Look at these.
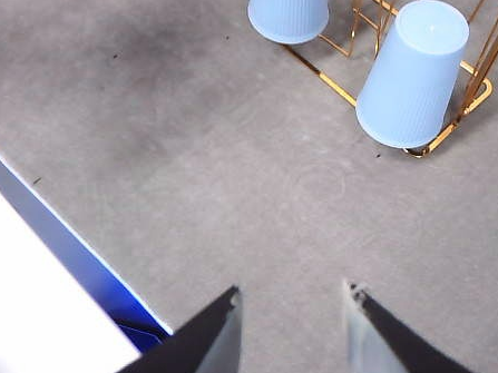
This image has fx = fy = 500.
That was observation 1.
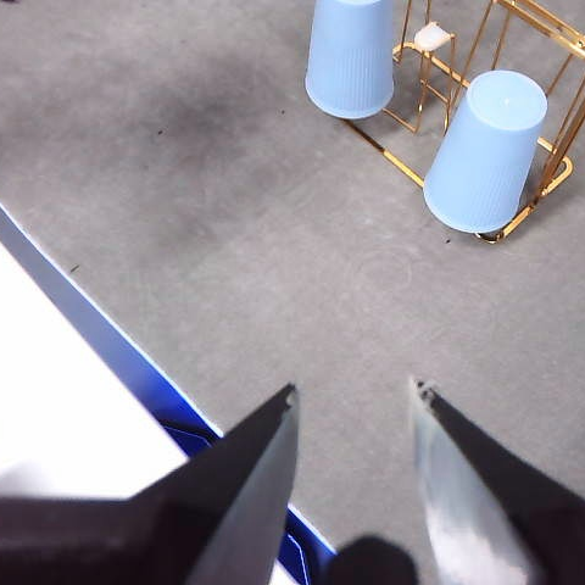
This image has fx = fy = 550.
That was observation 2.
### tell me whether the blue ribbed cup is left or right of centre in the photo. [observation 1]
Right.

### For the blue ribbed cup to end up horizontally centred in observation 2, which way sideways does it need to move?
Left.

